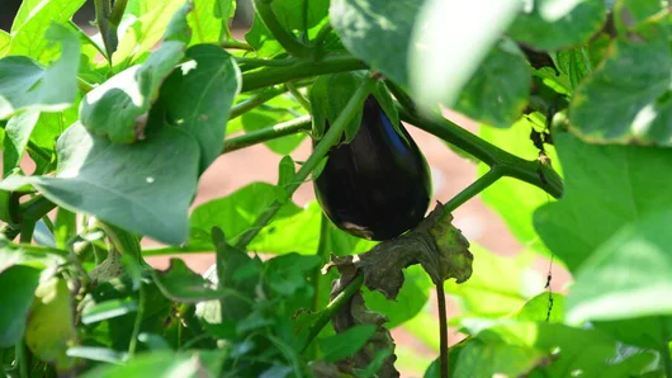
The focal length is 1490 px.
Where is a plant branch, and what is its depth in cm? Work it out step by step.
Pixel: (311, 161)
Edge pixels: (241, 249), (373, 81)
Size in the image = sqrt((373 - 241)^2 + (249 - 81)^2) = 214 px
True size ≈ 18.9 cm
Distance = focal length * true size / size in the image = 1490 * 18.9 / 214 = 131.6 cm
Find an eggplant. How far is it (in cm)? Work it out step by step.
Pixel: (375, 179)
Edge pixels: (369, 239), (377, 100)
Size in the image = sqrt((377 - 369)^2 + (239 - 100)^2) = 139 px
True size ≈ 13.8 cm
Distance = focal length * true size / size in the image = 1490 * 13.8 / 139 = 147.9 cm
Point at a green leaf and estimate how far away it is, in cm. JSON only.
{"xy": [658, 89], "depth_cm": 113.3}
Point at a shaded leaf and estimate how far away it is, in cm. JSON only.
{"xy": [607, 193], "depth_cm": 117.8}
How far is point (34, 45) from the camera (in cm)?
149.3
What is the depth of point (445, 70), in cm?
90.3
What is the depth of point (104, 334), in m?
1.273
